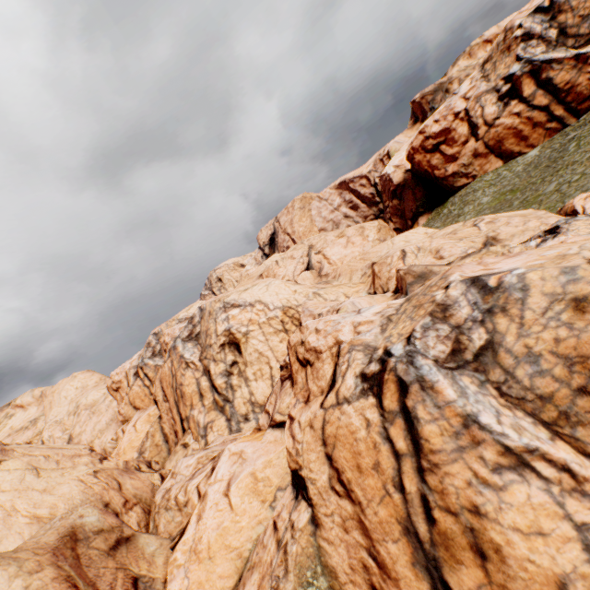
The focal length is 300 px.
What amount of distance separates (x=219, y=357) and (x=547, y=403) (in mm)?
23915

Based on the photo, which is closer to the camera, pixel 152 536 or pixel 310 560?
pixel 310 560

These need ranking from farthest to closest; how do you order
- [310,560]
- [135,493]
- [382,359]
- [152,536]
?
[135,493], [152,536], [310,560], [382,359]

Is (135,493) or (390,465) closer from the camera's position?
(390,465)

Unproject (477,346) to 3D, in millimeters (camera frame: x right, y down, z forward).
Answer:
(4747, 1327, 7652)

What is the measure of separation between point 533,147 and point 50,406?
279 feet

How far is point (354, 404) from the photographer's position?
9.17m

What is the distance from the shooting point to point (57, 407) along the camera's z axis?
171 feet

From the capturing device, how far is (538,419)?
6.27m

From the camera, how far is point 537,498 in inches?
216

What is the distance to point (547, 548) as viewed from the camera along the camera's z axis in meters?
5.30

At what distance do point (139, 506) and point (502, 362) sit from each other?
764 inches

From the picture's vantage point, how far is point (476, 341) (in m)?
7.70

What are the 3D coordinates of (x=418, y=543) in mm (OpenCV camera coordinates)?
(2946, 5948, 7062)

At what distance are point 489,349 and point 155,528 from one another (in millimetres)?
18477

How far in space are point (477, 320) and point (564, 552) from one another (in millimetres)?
4713

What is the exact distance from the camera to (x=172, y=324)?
140 ft

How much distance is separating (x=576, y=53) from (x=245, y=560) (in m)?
51.2

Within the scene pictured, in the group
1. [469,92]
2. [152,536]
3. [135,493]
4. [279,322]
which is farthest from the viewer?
[469,92]

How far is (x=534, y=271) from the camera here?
23.3 feet

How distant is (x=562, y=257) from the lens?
24.4ft

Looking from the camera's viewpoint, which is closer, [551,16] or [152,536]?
[152,536]

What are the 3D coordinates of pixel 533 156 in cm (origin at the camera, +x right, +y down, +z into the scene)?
(2731, -1590, 3381)
